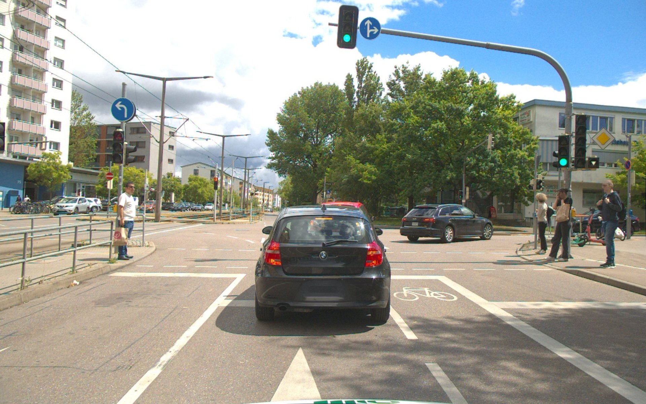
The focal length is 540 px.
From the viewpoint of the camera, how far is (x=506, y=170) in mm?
40279

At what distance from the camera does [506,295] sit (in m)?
8.90

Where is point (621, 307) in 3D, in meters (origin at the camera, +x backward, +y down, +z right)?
(-8.00, 1.53, 4.32)

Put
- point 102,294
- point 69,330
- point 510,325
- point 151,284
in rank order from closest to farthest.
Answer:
point 69,330
point 510,325
point 102,294
point 151,284

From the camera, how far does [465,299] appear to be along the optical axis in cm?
844

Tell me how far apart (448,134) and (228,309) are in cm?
3634

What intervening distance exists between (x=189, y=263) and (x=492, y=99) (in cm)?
3347

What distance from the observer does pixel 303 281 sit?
6.11m

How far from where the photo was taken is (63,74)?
75.8 metres

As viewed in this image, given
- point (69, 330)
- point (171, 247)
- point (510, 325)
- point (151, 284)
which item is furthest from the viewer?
point (171, 247)

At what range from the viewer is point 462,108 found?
4163 centimetres

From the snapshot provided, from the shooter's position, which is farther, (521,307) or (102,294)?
(102,294)

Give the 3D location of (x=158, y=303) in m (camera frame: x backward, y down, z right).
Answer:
(-7.80, 1.44, -2.44)

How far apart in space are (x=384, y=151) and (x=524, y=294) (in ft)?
139

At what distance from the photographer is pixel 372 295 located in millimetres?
6208

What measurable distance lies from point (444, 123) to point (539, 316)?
1428 inches

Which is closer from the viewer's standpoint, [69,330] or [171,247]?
[69,330]

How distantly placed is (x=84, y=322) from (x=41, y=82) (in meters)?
77.5

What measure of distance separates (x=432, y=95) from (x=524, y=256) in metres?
30.8

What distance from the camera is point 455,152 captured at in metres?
41.2

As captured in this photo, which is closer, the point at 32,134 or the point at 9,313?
the point at 9,313

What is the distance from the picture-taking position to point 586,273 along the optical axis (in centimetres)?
1132

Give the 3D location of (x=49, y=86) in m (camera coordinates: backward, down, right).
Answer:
(-73.83, -14.50, -37.80)
